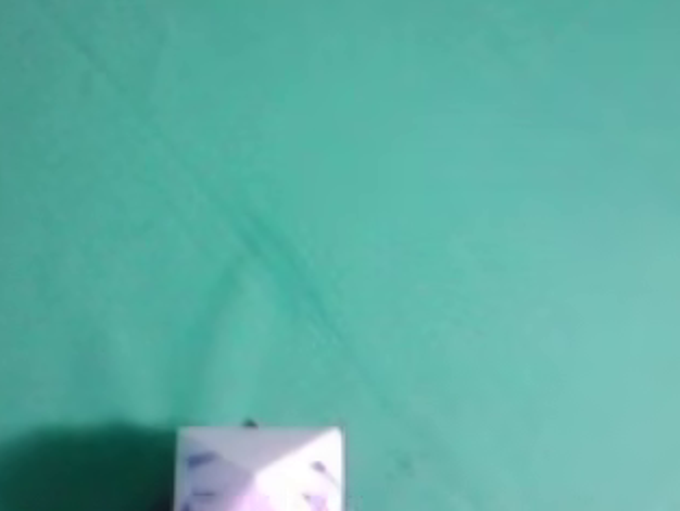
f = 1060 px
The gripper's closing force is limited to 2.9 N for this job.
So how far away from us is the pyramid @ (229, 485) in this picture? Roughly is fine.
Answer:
Approximately 35 cm
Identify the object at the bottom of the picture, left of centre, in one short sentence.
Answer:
It is a white pyramid-shaped object with dark markings.
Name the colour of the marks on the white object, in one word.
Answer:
Purple
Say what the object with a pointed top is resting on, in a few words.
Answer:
On a green surface
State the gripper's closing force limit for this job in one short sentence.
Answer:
The closing force limit is 2.9 N.
